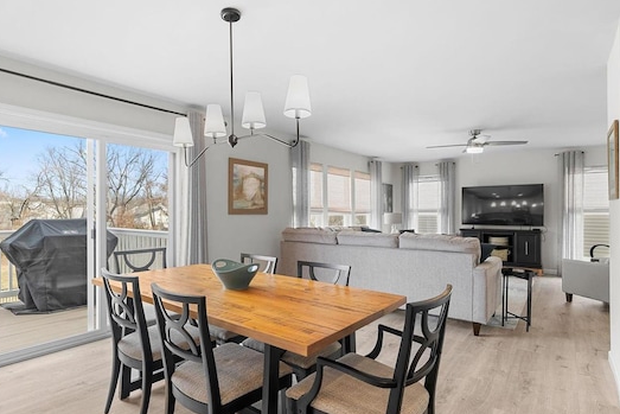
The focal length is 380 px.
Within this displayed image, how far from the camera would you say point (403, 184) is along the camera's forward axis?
9.37 m

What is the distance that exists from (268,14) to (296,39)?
397mm

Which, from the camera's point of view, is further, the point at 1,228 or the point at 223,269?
the point at 1,228

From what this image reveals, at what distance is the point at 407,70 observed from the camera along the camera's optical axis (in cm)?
337

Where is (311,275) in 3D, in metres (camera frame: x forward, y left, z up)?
(2.73, 0.00, -0.49)

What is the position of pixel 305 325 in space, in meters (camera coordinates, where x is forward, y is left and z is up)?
(1.61, 0.02, -0.50)

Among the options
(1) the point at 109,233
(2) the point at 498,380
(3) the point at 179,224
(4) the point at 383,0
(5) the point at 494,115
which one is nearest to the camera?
(4) the point at 383,0

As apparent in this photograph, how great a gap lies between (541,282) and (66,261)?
701 cm

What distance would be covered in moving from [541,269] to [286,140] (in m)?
5.50

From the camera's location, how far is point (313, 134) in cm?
604

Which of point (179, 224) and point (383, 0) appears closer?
point (383, 0)

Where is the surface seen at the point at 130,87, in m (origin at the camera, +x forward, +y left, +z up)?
(3.61, 1.75, 1.17)

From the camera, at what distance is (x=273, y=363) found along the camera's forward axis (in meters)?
1.63

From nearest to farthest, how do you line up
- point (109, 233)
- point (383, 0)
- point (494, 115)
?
point (383, 0) < point (109, 233) < point (494, 115)

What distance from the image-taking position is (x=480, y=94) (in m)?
4.10

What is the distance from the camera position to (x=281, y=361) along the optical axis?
1.96m

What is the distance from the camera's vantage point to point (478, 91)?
4.02 m

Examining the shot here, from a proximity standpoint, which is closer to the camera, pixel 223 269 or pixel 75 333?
pixel 223 269

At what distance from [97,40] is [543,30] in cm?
306

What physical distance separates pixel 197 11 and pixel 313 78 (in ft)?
4.71

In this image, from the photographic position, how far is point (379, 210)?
8.67m

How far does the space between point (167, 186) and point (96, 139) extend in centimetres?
91

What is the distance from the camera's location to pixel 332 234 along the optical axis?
490cm
